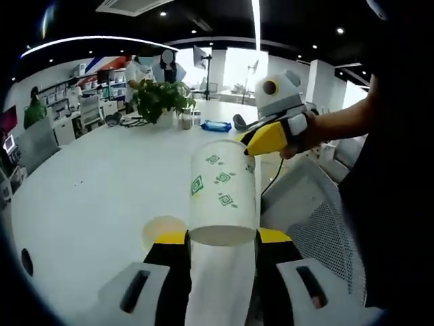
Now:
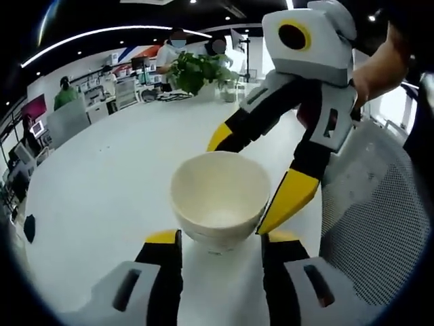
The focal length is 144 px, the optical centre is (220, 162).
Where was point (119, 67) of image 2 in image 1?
[85, 79]
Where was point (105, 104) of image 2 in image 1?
[70, 120]
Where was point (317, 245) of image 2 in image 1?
[255, 259]
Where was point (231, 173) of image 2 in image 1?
[179, 224]
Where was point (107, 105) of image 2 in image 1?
[72, 122]
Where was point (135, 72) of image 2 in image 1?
[100, 85]
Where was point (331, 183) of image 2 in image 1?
[271, 207]
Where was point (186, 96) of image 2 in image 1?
[146, 121]
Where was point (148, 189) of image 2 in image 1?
[124, 224]
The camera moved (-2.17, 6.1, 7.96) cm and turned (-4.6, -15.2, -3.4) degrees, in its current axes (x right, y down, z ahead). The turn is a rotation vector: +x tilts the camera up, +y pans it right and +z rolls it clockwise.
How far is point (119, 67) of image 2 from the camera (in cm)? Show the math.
In image 1: (85, 79)
Lens distortion: too large to triangulate
Depth: about 326.6 cm
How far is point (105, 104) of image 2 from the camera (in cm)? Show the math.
In image 1: (70, 120)
Lens distortion: too large to triangulate
Depth: about 183.3 cm
